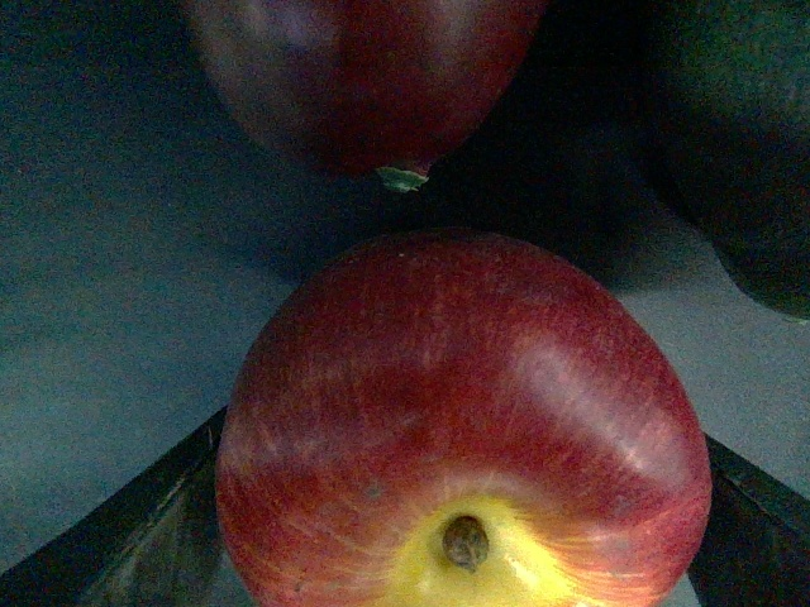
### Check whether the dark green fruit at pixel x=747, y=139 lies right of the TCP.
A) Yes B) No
A

